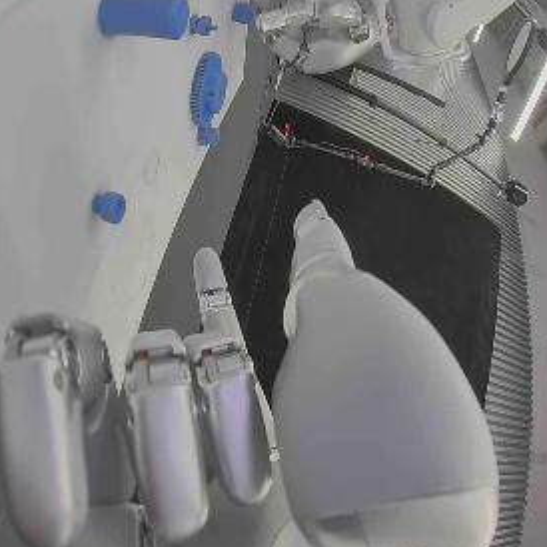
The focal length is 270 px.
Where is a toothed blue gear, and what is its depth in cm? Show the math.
Pixel: (208, 92)
Edges: (199, 143), (215, 53)
Apparent size = sqrt((215 - 199)^2 + (143 - 53)^2) = 91 px
Actual size: about 7.8 cm
Distance from the camera = focal length * actual size / apparent size = 270 * 7.8 / 91 = 23.1 cm
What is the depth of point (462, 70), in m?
2.019
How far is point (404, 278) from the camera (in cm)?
105.4
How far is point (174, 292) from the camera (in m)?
0.341
